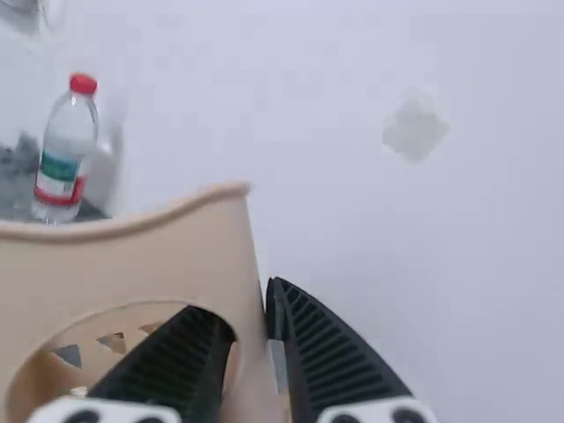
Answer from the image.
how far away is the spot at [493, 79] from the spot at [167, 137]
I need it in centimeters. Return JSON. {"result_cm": 42.8}
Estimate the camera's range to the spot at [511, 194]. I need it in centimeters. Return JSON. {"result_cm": 43.5}
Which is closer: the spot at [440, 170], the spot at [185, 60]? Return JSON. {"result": "spot at [440, 170]"}
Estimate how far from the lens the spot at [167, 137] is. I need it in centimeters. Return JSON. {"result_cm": 58.7}
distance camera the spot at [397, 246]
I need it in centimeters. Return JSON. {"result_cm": 50.3}
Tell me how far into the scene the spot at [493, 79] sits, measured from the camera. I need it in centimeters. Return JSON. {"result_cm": 41.2}
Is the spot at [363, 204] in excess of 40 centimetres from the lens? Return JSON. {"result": true}
